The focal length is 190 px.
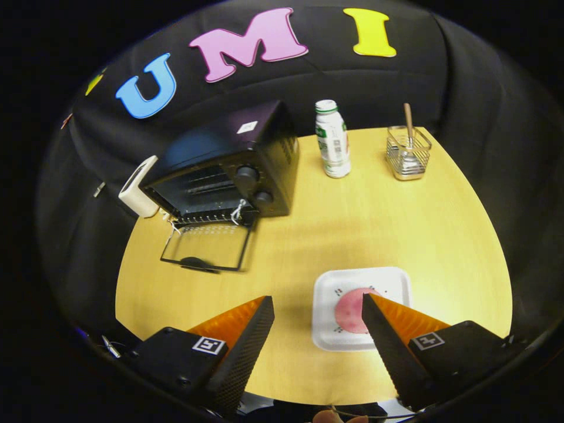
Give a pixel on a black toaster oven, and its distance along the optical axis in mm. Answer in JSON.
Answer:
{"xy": [231, 164], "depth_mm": 283}

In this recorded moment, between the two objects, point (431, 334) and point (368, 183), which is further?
point (368, 183)

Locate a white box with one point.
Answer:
(133, 188)

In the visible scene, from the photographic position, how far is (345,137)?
1.099 ft

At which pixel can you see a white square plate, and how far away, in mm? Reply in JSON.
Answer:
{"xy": [329, 294], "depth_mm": 270}

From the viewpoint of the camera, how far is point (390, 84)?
0.450 metres

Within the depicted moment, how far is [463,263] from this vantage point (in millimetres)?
203

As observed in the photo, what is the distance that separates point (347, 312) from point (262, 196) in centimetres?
25.5

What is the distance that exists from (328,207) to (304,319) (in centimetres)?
24.4

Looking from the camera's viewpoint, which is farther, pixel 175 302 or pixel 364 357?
pixel 175 302

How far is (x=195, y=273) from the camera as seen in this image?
1.318 ft

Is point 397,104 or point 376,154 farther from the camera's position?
point 397,104

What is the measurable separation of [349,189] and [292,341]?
0.351 metres

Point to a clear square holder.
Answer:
(408, 154)

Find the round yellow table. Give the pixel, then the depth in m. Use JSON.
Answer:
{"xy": [395, 229], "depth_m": 0.293}

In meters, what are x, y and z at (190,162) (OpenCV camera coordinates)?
(-0.163, -0.098, 0.302)

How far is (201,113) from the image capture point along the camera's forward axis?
592 millimetres

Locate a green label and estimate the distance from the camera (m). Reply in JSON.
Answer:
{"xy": [332, 140], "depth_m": 0.331}

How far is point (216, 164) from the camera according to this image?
28.6cm

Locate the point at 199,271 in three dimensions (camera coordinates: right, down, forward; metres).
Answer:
(-0.198, 0.154, 0.400)

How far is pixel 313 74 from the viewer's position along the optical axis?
18.36 inches

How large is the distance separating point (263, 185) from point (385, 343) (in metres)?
0.294

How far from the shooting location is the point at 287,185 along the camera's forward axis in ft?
1.211
